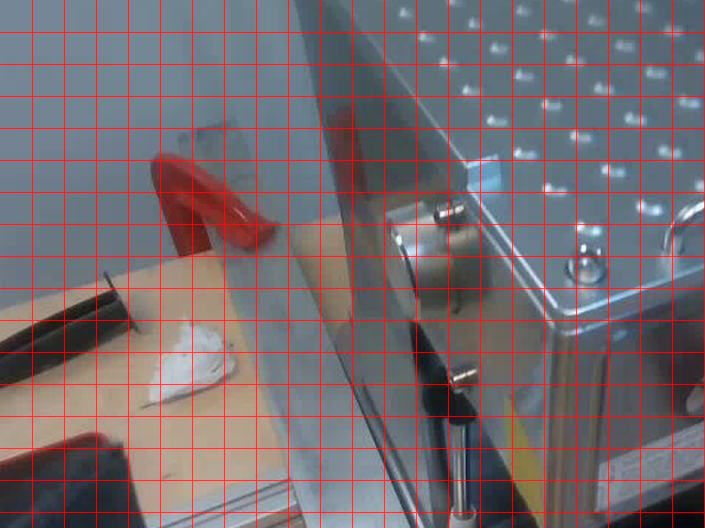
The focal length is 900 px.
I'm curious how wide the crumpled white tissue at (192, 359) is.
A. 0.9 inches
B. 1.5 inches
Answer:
B
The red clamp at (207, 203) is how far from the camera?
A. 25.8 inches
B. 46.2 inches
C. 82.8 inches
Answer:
A
